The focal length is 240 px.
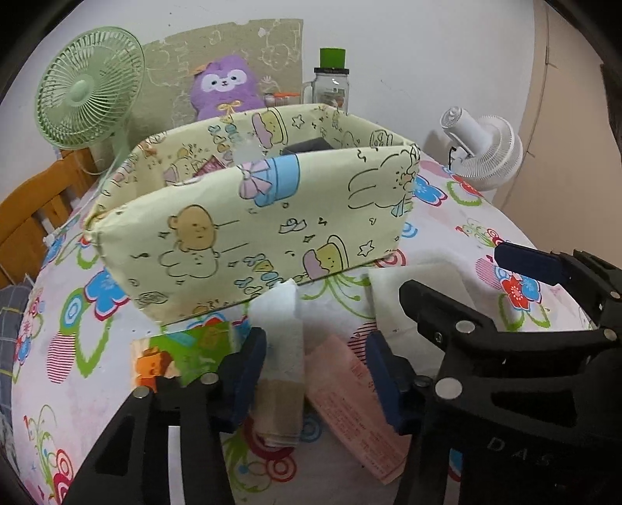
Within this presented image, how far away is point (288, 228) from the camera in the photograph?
12.4 centimetres

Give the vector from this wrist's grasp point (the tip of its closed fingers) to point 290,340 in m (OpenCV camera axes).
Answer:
(-0.013, 0.004, 0.001)

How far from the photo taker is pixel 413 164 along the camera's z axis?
0.12 m

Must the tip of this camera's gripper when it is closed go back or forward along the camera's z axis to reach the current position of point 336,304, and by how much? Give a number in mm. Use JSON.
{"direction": "forward", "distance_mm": 36}

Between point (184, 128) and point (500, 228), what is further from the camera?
point (500, 228)

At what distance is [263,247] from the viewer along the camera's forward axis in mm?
124

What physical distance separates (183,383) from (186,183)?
97 millimetres

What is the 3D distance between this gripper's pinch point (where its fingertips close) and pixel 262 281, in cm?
4.6

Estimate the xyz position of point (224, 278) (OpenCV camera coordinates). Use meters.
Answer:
(-0.050, 0.004, 0.129)

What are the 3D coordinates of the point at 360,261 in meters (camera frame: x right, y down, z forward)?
(0.035, -0.008, 0.174)

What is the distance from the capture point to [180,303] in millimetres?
130

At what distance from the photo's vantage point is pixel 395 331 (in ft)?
0.43

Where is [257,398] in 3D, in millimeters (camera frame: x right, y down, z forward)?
(-29, 67, 110)

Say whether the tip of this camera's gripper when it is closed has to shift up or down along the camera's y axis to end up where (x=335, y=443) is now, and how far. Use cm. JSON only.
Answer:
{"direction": "down", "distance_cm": 6.0}

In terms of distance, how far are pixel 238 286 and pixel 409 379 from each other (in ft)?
0.36

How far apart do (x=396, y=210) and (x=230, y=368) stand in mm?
136

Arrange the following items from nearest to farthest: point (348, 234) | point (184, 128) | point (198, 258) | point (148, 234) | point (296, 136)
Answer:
point (148, 234), point (198, 258), point (348, 234), point (184, 128), point (296, 136)

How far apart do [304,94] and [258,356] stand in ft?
1.70

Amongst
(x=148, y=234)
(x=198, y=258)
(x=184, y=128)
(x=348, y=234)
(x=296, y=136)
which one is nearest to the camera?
(x=148, y=234)

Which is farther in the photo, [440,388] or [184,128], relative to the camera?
[184,128]

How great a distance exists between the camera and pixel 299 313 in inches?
5.56

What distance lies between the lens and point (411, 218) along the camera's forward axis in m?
0.23

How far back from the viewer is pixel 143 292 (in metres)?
0.11

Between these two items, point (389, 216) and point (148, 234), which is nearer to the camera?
point (148, 234)

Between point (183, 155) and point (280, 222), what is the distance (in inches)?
6.24

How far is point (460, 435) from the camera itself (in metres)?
0.04

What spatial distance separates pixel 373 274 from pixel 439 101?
788 mm
